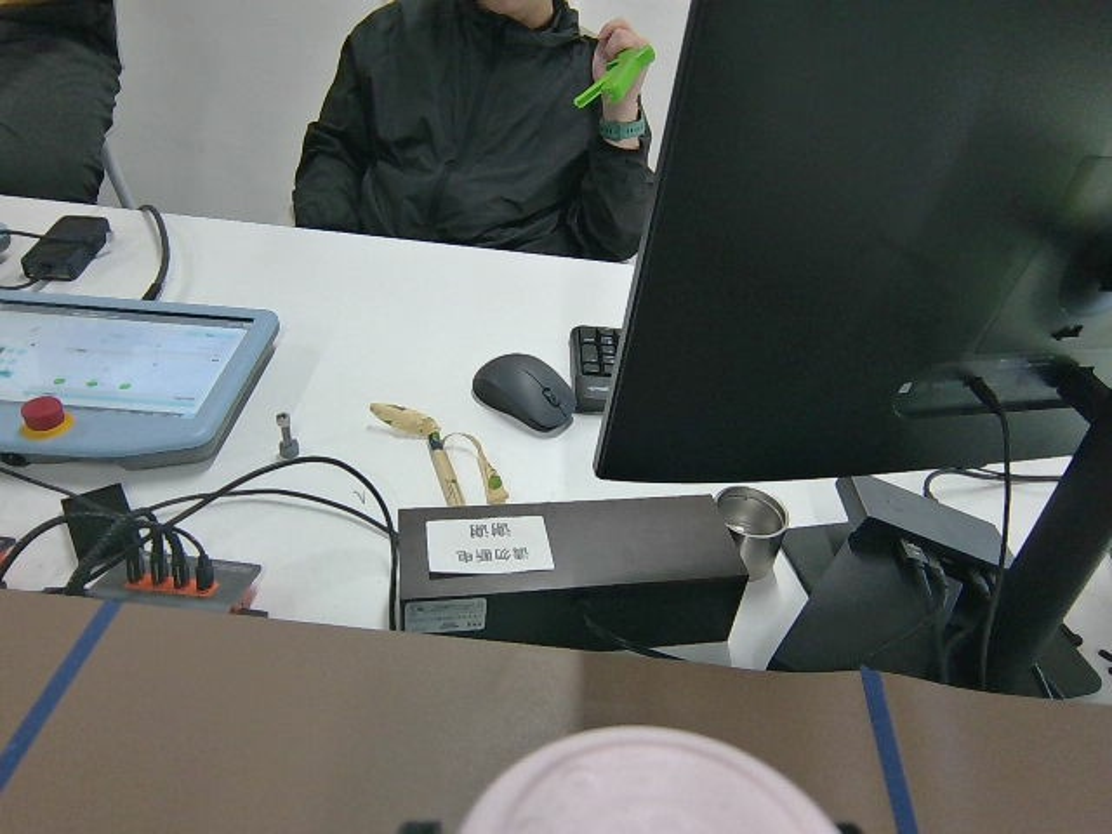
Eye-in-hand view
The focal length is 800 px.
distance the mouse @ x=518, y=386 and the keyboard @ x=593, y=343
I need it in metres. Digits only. 0.126
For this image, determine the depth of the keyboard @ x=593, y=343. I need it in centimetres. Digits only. 83.5
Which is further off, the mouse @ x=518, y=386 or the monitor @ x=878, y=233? mouse
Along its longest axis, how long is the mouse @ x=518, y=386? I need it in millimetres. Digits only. 98
